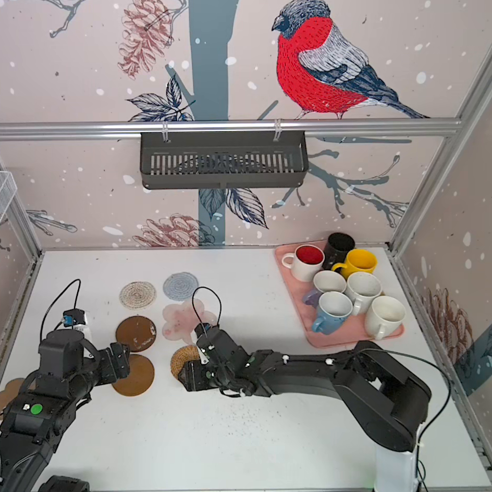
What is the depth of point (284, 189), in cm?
112.0
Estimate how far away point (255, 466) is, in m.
0.82
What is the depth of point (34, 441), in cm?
49.6
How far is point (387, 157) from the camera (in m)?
1.04
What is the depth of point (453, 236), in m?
0.99
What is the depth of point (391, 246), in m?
1.26
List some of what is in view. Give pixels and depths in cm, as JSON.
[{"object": "blue woven round coaster", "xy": [180, 285], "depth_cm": 112.6}, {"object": "beige woven round coaster", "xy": [136, 294], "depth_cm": 111.0}, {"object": "black mug", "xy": [337, 247], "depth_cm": 109.7}, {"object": "white mug", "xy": [361, 286], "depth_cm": 104.9}, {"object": "small white cup", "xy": [326, 280], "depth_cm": 104.7}, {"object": "black hanging wire basket", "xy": [184, 160], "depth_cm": 108.5}]
